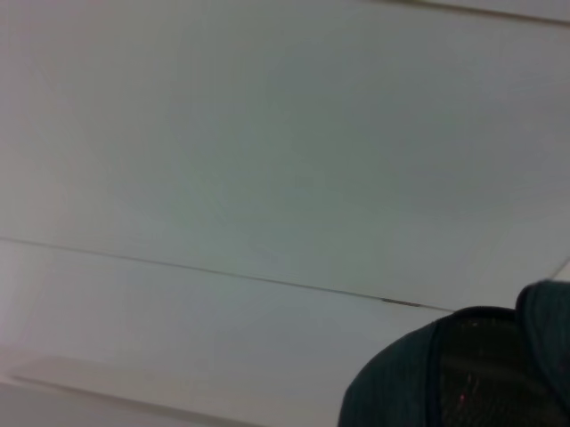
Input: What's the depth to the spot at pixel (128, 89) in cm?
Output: 42.3
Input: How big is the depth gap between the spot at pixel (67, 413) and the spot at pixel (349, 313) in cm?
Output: 71.0
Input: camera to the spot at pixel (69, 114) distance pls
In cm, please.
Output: 45.7
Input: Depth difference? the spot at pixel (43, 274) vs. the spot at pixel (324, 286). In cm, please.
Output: 10.8
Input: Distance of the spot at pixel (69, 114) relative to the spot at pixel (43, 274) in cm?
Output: 36.3
